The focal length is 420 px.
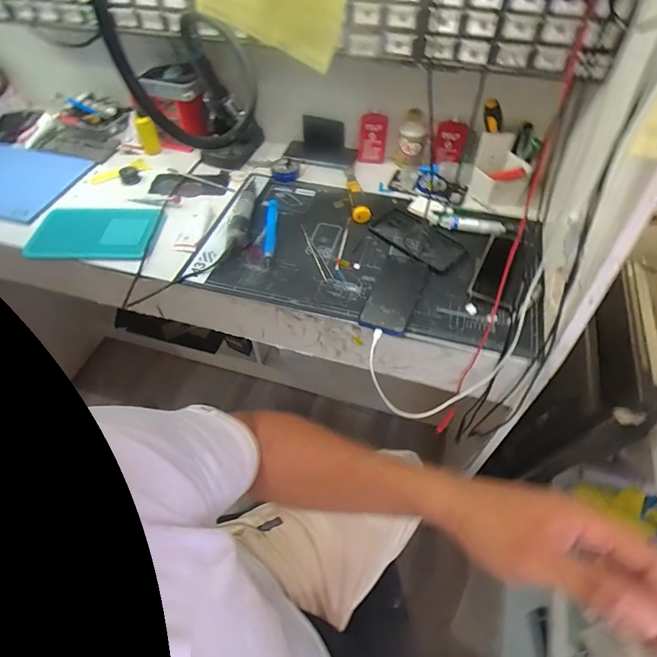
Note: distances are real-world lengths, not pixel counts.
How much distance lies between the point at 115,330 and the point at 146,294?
0.764m

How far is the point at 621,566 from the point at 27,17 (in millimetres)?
1007

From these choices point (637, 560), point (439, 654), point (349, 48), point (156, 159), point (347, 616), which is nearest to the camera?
point (637, 560)

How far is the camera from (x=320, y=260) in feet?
2.348

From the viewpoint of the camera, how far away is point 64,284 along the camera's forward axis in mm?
743

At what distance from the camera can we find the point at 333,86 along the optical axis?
820mm

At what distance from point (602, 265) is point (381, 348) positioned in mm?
309

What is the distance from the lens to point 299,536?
0.597 m

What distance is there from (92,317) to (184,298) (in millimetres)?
729

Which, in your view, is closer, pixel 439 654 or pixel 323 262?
pixel 323 262

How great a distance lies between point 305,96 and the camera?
0.831 metres

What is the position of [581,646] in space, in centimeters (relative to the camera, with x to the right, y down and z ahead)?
(43.0, 54.2, 71.8)

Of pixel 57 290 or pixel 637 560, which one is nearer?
pixel 637 560

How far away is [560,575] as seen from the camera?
0.838 ft

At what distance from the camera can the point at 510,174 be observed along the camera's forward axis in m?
0.796

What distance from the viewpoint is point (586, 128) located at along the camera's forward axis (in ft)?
2.151

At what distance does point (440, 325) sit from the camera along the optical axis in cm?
64.5

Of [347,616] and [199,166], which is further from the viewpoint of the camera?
[199,166]

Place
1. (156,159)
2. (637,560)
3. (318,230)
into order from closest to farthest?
(637,560), (318,230), (156,159)

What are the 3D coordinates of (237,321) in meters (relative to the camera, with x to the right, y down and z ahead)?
(-0.153, -0.012, 0.707)

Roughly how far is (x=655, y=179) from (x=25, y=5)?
0.897m

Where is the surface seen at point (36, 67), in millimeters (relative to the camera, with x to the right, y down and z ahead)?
(-548, -489, 791)

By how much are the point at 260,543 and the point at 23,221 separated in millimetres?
656
